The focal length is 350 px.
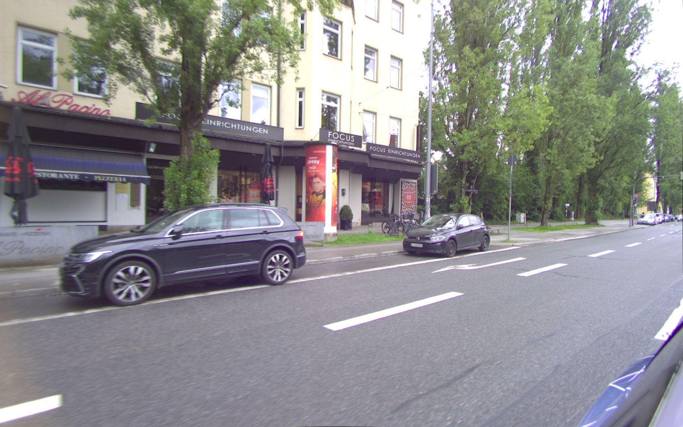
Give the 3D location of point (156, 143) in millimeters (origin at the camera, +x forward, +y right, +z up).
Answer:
(16125, -8254, 2870)

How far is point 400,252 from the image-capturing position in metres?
12.8

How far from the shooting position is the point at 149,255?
18.9ft

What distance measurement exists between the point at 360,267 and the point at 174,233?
489cm

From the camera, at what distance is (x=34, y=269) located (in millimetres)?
7828

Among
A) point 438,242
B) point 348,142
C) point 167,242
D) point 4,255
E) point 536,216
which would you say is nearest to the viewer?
point 167,242

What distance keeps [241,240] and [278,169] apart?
13775 millimetres

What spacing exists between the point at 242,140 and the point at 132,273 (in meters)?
12.9

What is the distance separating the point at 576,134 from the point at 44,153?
32.2 meters

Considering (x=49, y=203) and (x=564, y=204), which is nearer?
(x=49, y=203)

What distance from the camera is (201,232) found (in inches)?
248

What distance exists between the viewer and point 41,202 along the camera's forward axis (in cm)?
1410

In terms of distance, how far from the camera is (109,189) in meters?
15.4

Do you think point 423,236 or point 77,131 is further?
point 77,131

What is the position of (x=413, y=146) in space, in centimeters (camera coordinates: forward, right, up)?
(2732, 592, 470)

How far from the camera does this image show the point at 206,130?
1777 centimetres

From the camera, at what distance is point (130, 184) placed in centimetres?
1585

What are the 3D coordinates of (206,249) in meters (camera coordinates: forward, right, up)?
(6.35, -2.35, -0.69)

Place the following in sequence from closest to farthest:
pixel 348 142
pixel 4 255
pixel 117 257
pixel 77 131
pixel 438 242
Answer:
pixel 117 257
pixel 4 255
pixel 438 242
pixel 77 131
pixel 348 142

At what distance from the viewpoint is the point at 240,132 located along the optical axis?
17817 millimetres

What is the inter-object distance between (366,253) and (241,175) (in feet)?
64.4

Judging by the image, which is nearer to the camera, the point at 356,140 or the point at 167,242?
the point at 167,242

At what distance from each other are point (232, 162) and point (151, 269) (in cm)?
1354
